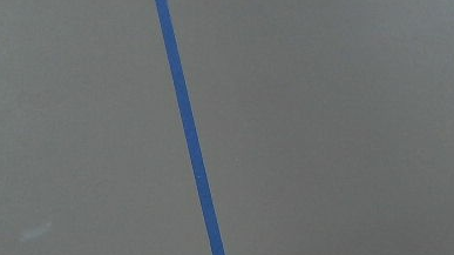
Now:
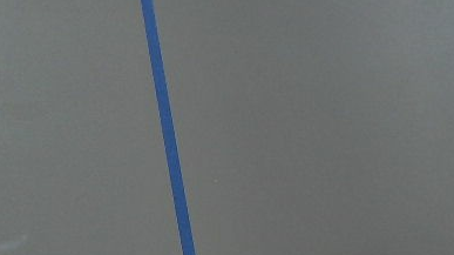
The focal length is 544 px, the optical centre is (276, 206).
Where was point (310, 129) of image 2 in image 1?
[328, 104]
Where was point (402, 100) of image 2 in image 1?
[419, 70]
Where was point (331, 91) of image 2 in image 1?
[347, 64]
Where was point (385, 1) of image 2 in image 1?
out of view
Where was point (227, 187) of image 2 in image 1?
[248, 165]
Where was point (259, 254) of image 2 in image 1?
[284, 230]
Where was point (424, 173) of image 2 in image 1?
[444, 141]
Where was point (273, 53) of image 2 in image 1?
[287, 29]
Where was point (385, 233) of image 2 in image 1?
[409, 203]
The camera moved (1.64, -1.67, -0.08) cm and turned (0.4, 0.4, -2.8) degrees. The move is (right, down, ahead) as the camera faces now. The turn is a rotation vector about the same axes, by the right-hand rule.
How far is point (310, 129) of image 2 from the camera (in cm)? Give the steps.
In image 1: (328, 104)
Lens distortion: small
Without the rotation = (328, 104) rotated by (-0.4, -0.4, 2.8) degrees = (329, 111)
Parallax in x = 329 − 310 = 19 px
Pixels from centre = 329 − 276 = 53 px
Depth = (focal length × move right − pixels from centre × move ahead) / parallax = (544 × 1.64 − 53 × (-0.08)) / 19 = (892.16 − (-4.24)) / 19 = 896.4 / 19 = 47.2 cm
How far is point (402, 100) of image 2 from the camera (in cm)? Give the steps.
In image 1: (419, 70)
Lens distortion: small
Without the rotation = (419, 70) rotated by (-0.4, -0.4, 2.8) degrees = (421, 81)
Parallax in x = 421 − 402 = 19 px
Pixels from centre = 421 − 276 = 145 px
Depth = (focal length × move right − pixels from centre × move ahead) / parallax = (544 × 1.64 − 145 × (-0.08)) / 19 = (892.16 − (-11.6)) / 19 = 903.76 / 19 = 47.6 cm
